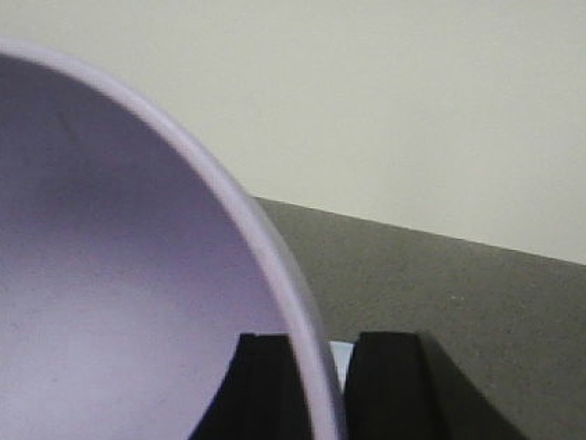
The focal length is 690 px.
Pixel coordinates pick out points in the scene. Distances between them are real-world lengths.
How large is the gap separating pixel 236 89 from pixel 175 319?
769 mm

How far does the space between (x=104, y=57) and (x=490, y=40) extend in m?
0.524

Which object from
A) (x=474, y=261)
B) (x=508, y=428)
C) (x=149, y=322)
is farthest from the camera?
(x=474, y=261)

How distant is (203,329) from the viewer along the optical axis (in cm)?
14.4

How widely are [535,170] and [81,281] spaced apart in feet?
2.277

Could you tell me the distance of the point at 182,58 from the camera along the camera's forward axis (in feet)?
2.980

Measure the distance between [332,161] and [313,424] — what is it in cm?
79.0

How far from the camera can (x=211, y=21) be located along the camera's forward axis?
872 mm

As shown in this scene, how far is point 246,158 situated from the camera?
3.019ft

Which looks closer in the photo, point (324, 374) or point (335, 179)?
point (324, 374)

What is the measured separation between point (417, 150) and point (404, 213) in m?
0.083

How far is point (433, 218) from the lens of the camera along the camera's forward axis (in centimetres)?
83.6

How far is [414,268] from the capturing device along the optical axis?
756 mm

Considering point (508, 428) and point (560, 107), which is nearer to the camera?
point (508, 428)

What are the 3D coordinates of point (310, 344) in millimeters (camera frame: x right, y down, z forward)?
(2, 16, 88)

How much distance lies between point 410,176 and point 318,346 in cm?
75.9

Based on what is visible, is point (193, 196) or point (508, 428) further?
point (193, 196)

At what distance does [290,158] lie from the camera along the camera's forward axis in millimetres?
892

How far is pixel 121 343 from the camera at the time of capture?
153 mm

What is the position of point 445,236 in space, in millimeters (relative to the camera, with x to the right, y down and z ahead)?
(186, 21, 835)

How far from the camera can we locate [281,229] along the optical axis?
33.01 inches

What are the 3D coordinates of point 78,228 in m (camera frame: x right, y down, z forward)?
(-0.045, 0.002, 0.147)

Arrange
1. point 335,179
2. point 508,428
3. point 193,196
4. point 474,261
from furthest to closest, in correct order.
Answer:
1. point 335,179
2. point 474,261
3. point 193,196
4. point 508,428
